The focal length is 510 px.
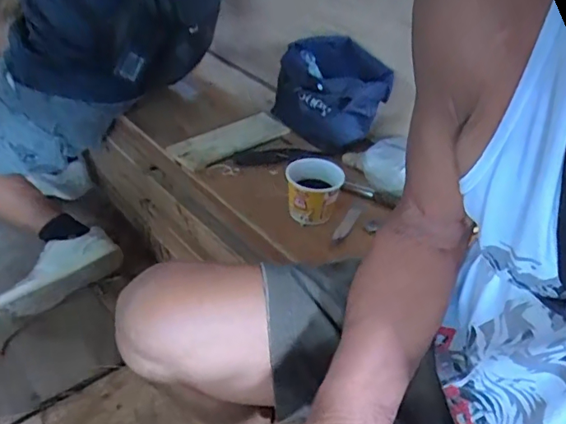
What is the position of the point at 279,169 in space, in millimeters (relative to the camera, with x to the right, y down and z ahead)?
(-7, -79, 947)

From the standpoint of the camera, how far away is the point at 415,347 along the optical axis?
0.43m

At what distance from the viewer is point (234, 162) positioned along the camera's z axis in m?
0.95

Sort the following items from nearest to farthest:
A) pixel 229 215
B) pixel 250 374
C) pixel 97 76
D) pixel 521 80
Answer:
pixel 521 80
pixel 250 374
pixel 229 215
pixel 97 76

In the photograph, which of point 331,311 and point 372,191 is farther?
point 372,191

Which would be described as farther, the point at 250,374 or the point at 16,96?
the point at 16,96

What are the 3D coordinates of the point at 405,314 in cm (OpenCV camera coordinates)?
(10.3, 8.7, 42.8)

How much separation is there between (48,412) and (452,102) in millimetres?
852

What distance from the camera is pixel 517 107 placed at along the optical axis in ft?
0.82

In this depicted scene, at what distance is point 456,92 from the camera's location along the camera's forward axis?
0.29m

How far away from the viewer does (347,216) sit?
86.4 centimetres

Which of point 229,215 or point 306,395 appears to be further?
point 229,215

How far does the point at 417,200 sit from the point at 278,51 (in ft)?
3.67

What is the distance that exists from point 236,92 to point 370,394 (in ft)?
3.22

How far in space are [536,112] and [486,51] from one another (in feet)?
0.14

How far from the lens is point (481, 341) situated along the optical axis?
40.4 cm

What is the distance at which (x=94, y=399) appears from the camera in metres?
0.89

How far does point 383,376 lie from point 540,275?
185 millimetres

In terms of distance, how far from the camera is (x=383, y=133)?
37.81 inches

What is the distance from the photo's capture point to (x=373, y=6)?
102.1cm

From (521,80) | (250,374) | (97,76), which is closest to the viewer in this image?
(521,80)

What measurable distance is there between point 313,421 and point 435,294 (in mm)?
150

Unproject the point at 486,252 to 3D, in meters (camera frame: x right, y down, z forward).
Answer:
(0.128, 0.026, 0.318)
